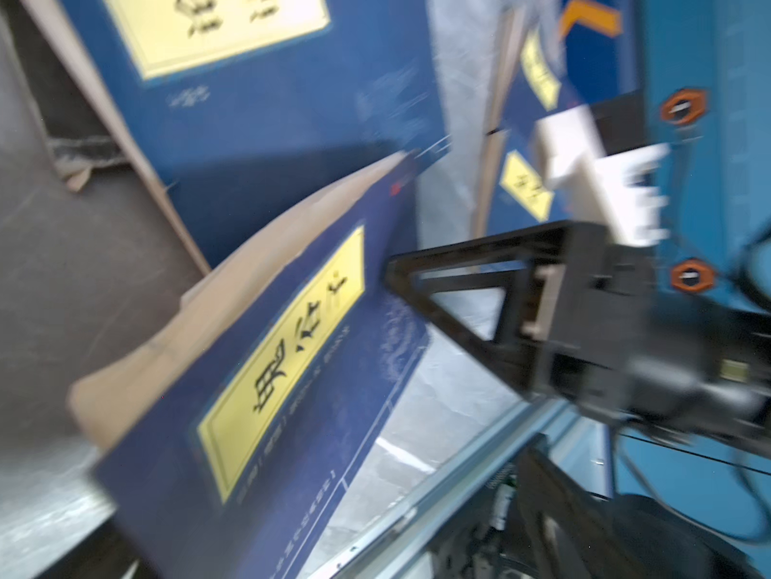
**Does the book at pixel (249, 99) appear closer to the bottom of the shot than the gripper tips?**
No

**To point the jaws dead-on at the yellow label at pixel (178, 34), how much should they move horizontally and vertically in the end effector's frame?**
Left 2.5 inches; up 4.3 inches

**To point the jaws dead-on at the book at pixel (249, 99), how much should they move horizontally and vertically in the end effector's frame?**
Left 1.8 inches; up 3.6 inches

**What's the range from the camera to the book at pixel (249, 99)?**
5.4 inches

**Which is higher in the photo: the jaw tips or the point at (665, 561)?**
The jaw tips

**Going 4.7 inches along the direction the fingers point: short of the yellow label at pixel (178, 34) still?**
No

